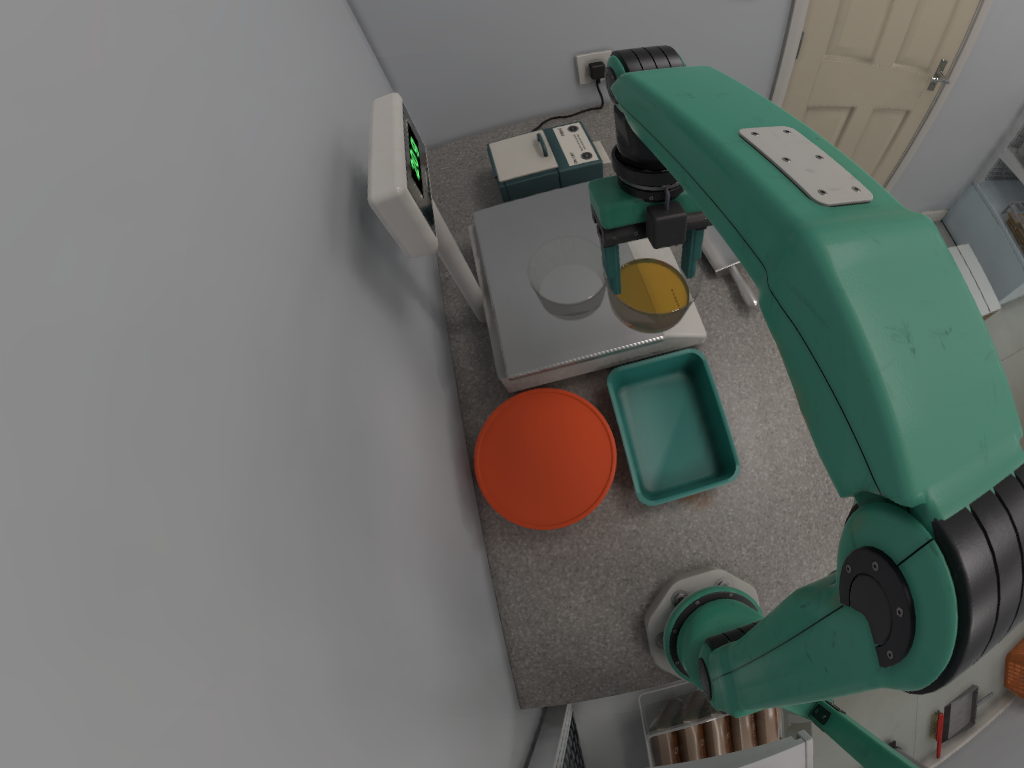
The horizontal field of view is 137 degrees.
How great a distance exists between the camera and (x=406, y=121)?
0.39 metres

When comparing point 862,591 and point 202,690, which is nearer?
point 862,591

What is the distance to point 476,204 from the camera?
0.84 meters

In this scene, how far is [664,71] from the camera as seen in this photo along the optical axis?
0.21 metres

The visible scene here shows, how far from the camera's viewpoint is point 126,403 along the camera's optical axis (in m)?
0.13

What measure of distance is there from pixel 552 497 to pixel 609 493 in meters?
0.12

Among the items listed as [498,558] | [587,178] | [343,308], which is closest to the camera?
[343,308]

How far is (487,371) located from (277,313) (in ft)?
1.52

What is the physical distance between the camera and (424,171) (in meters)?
0.42

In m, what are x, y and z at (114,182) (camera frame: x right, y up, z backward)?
(-0.200, 0.101, -0.130)

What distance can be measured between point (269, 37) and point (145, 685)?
516mm

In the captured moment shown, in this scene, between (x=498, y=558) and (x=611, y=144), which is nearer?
(x=498, y=558)

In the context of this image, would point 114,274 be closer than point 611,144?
Yes

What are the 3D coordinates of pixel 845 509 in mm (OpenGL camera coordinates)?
(539, -203, -522)

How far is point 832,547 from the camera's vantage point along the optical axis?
1.673 ft

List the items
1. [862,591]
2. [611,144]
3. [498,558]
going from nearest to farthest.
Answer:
[862,591], [498,558], [611,144]

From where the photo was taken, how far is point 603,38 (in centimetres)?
70.7

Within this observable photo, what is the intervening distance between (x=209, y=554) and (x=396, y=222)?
0.31 meters

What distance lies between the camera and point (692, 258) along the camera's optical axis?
40.9cm

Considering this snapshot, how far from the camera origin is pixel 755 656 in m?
0.19

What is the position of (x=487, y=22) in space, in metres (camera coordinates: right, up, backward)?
(-0.049, 0.728, -0.643)

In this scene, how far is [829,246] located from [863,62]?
1.43 metres

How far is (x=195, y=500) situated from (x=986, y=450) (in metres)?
0.32
